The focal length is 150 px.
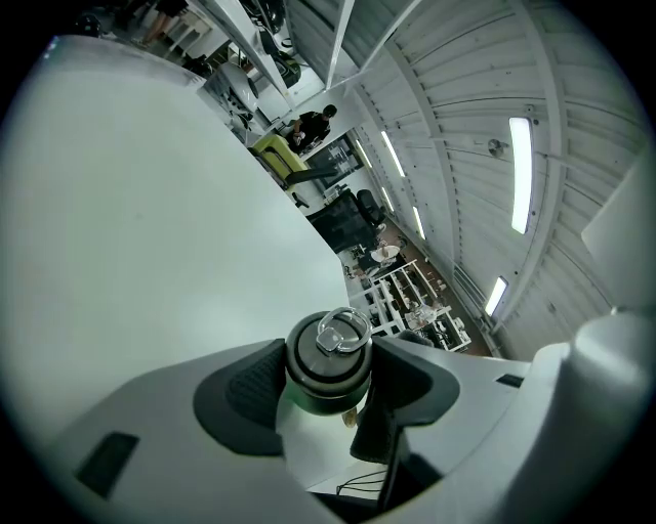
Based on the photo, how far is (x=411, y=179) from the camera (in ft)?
12.690

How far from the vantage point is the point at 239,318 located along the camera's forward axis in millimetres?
150

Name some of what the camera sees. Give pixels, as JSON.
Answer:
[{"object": "ring handle", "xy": [329, 339]}]

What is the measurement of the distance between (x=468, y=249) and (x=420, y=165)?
2.268 metres

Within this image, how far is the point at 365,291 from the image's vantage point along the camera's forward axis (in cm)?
253.0

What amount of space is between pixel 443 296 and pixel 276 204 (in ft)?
16.444

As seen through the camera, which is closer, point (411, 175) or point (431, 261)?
point (411, 175)

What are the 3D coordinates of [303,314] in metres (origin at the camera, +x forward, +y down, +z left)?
(0.257, 0.087, 0.039)

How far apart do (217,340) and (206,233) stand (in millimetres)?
124

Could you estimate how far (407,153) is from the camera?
10.410 feet

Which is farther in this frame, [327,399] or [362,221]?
[362,221]

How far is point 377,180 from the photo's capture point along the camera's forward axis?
522.3 cm

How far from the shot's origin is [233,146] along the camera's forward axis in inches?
12.02

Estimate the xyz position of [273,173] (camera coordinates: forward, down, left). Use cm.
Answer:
(94.2, -62.1, 36.5)

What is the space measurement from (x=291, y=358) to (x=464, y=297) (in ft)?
16.527

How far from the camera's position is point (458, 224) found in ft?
9.079

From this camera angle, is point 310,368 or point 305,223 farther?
point 305,223

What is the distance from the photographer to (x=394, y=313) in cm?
195.0
